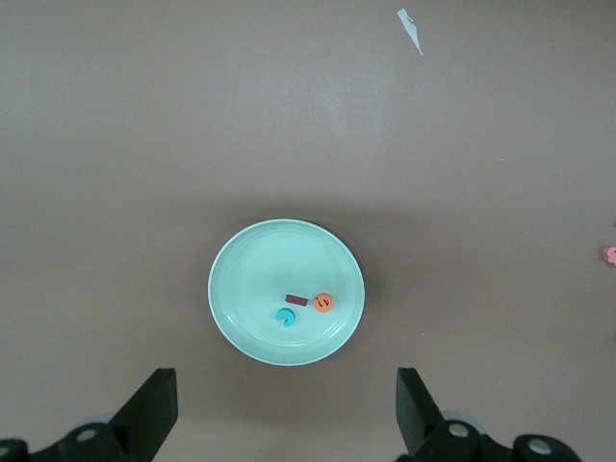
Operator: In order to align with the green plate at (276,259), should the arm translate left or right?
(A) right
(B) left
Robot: B
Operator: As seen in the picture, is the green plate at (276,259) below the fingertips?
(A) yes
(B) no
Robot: B
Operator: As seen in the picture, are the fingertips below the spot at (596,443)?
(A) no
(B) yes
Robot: A
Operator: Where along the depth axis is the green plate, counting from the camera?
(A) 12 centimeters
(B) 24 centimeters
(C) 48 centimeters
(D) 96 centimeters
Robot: C
